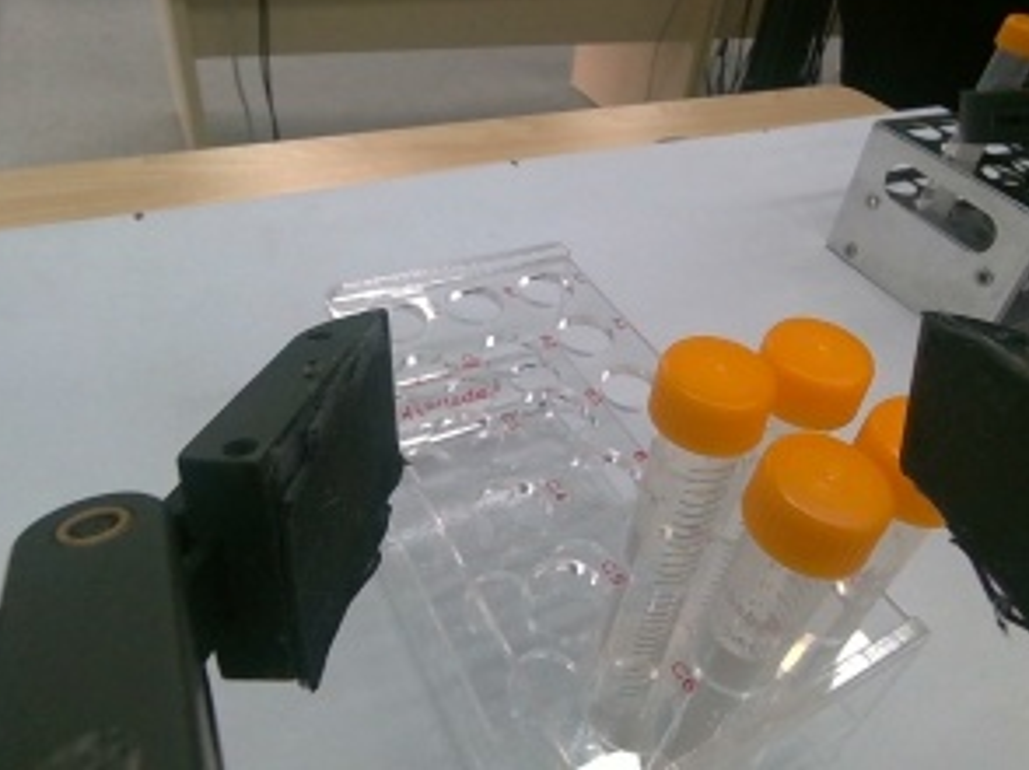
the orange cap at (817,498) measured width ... 0.019 m
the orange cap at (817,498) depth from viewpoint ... 0.111 m
